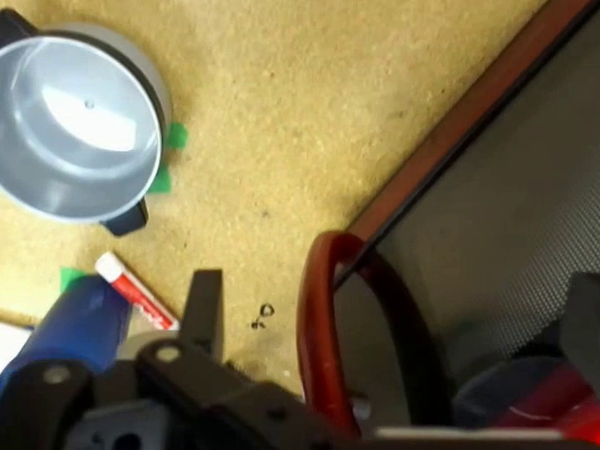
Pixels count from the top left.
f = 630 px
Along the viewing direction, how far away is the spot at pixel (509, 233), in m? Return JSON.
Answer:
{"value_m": 0.323}
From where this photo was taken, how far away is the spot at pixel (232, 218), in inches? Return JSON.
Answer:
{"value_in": 19.4}
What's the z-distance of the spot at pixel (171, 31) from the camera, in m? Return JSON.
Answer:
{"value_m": 0.420}
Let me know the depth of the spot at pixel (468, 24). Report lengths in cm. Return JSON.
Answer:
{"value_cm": 42.3}
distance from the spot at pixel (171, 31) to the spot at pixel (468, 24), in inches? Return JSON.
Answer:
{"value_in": 7.8}
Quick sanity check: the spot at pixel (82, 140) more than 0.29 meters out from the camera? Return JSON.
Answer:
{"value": true}
